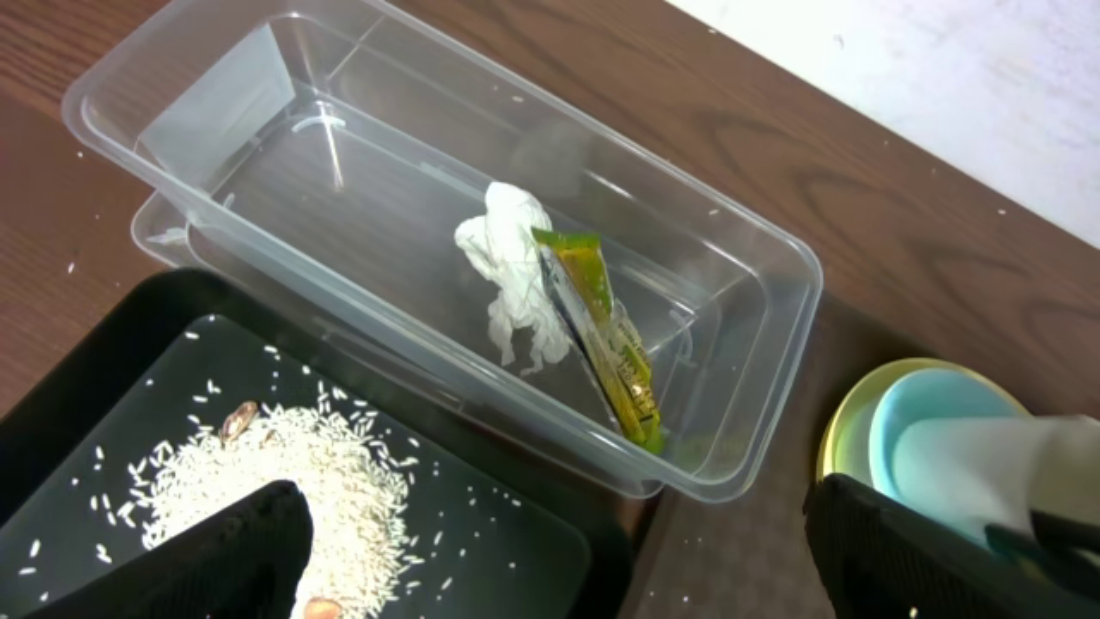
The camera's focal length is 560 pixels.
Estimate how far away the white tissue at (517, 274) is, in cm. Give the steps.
True size ≈ 10.3 cm
Edge pixels: (488, 189), (548, 361)
Apparent size = √((548 - 488)² + (361 - 189)²) = 182 px
Depth = focal length · true size / apparent size = 560 · 10.3 / 182 = 31.7 cm
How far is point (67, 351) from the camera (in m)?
0.283
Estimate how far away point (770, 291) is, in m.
0.286
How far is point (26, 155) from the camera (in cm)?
31.6
